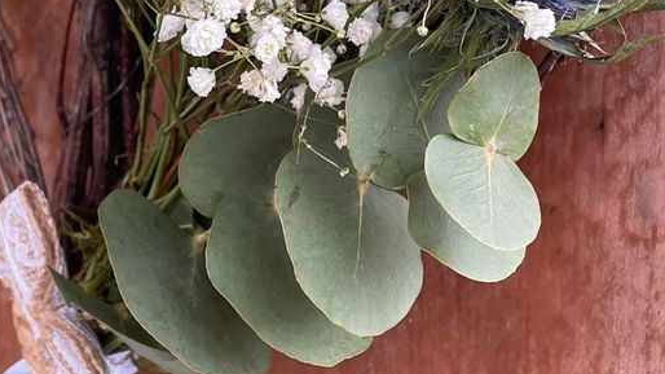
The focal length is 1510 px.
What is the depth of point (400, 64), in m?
0.341
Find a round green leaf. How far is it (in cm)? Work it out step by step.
Position in the image: (347, 243)
Edge pixels: (293, 152), (395, 324)
Size in pixels = √((395 − 293)² + (324 − 152)²) = 200 px
Physical size ≈ 4.6 cm
Depth = focal length × physical size / size in pixels = 1510 × 4.6 / 200 = 34.7 cm
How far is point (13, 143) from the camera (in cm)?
44.2
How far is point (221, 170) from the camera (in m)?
0.363
